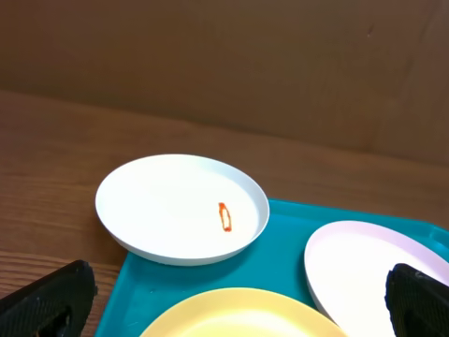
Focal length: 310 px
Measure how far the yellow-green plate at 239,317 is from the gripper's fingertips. Approximately 18.1 centimeters.
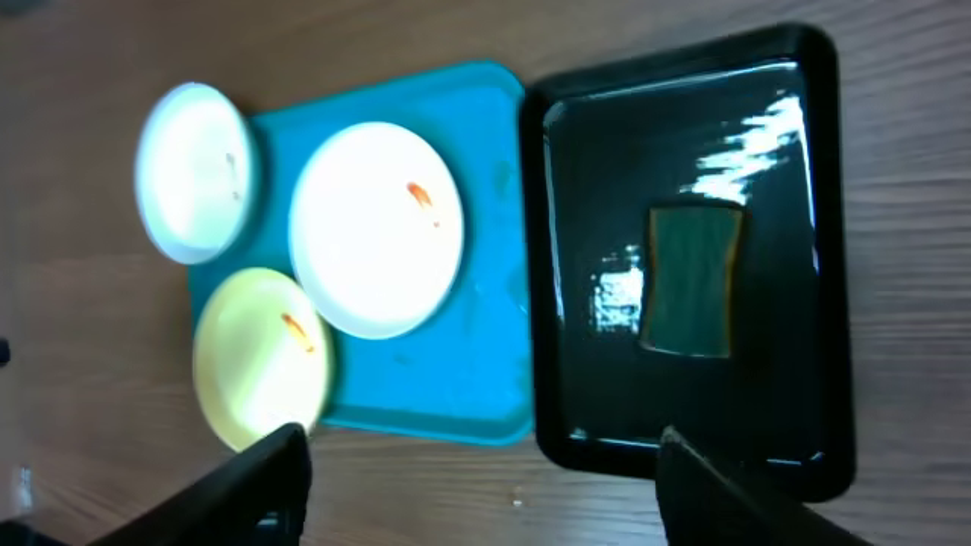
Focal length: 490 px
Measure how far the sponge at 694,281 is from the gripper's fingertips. Approximately 25.7 centimeters.
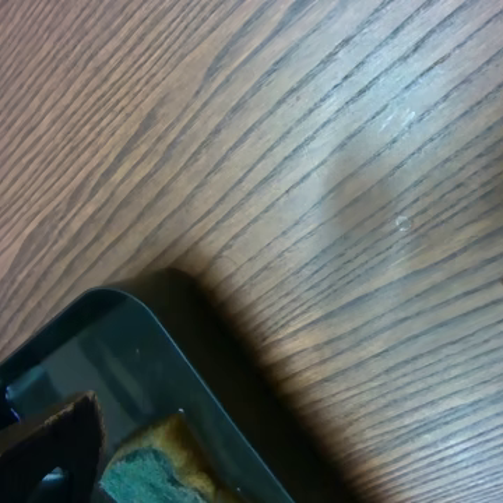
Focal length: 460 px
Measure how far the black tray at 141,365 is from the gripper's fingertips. Approximately 18.4 centimeters.
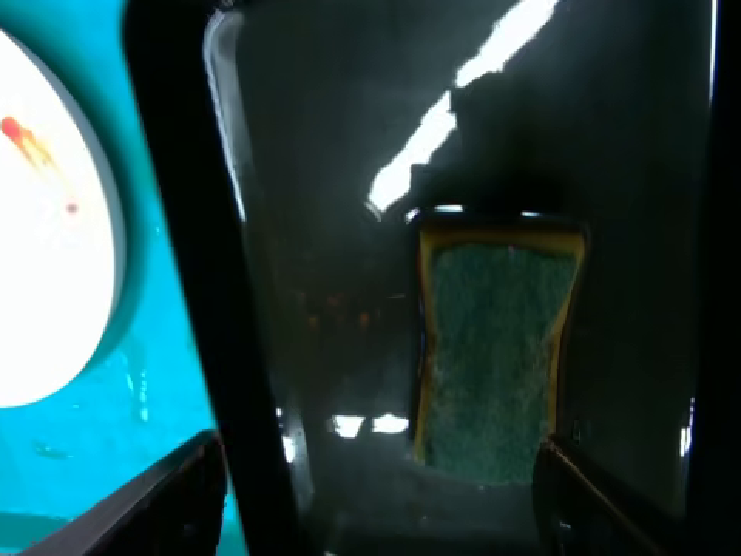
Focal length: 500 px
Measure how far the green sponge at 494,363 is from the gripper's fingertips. Approximately 9.0 centimeters.
